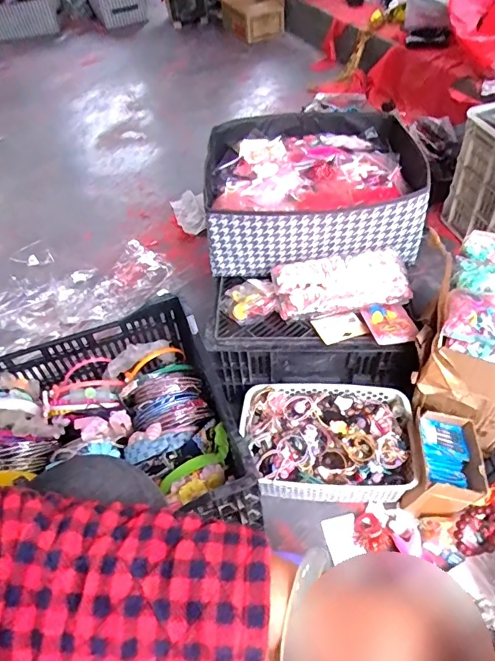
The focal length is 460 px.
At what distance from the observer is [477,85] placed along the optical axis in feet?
4.811

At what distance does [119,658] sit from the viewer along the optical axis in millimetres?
247

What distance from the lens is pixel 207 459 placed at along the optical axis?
2.408ft

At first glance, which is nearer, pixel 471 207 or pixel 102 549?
pixel 102 549

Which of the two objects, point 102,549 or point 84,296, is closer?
point 102,549

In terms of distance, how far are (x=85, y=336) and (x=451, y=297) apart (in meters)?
0.636

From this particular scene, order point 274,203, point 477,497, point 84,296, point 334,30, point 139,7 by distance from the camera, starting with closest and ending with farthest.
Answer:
point 477,497
point 274,203
point 84,296
point 334,30
point 139,7

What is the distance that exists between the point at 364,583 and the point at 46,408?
746mm

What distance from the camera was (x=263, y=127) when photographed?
100.4 centimetres

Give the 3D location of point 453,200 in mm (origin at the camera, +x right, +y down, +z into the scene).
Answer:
(556, -351, 1235)

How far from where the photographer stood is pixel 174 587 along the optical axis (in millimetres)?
255

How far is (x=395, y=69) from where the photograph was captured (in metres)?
1.729

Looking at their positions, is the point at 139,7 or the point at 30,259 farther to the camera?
the point at 139,7

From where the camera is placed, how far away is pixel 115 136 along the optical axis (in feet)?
6.139

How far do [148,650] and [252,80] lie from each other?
2211 millimetres

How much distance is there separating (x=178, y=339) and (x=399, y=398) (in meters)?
0.438

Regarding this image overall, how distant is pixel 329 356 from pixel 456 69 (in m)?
1.272

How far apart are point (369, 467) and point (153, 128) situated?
1735 millimetres

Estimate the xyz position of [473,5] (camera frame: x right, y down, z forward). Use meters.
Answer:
(0.704, -1.013, 1.427)

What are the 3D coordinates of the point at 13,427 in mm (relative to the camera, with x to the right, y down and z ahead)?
(-403, 168, 790)

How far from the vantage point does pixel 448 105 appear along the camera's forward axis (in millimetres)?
1478

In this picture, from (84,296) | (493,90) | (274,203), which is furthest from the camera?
(493,90)

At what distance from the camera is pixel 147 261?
47.07 inches
